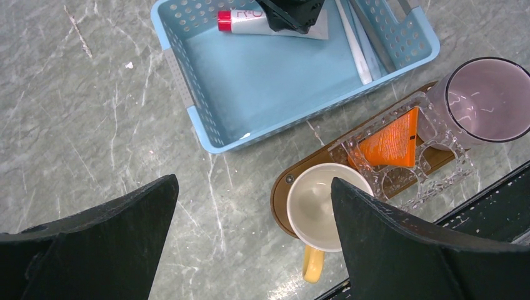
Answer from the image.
the red cap from gripper fingertips - 32.3 centimetres.
the yellow cup from gripper fingertips - 21.0 centimetres.
the tray @ column 260, row 81 from gripper fingertips - 27.6 centimetres.
